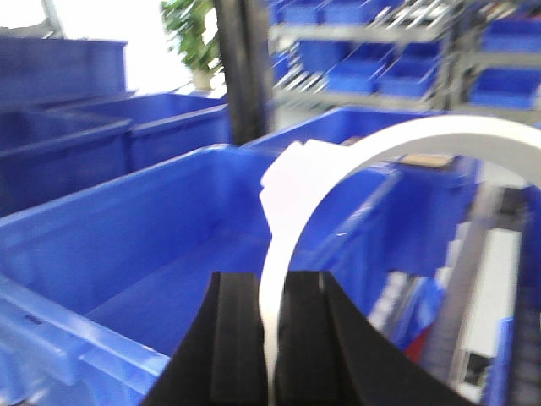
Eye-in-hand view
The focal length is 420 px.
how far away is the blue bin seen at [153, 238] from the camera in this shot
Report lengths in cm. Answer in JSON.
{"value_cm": 60.2}
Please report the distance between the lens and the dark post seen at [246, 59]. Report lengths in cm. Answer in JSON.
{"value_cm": 86.3}
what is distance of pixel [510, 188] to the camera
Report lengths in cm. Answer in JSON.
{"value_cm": 86.0}
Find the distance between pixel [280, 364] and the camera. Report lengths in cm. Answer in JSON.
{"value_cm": 8.5}
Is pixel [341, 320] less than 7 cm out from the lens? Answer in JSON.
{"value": false}
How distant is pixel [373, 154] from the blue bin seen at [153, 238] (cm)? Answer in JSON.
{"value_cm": 54.0}
